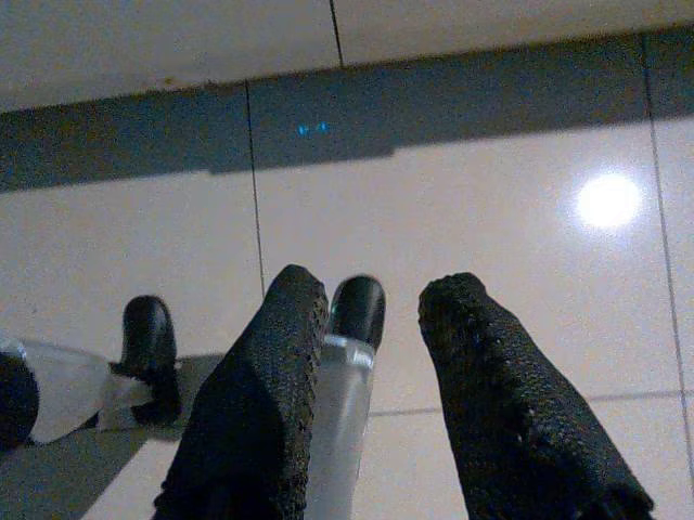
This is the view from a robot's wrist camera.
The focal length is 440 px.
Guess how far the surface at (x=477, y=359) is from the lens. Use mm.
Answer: about 71 millimetres
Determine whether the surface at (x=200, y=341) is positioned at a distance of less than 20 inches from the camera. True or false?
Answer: false
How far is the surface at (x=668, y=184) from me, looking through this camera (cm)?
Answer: about 60.1 centimetres
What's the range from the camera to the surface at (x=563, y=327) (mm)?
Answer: about 608 millimetres
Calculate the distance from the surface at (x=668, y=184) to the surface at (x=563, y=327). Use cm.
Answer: about 25.1 centimetres
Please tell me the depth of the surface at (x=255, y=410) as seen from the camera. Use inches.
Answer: about 2.4 inches
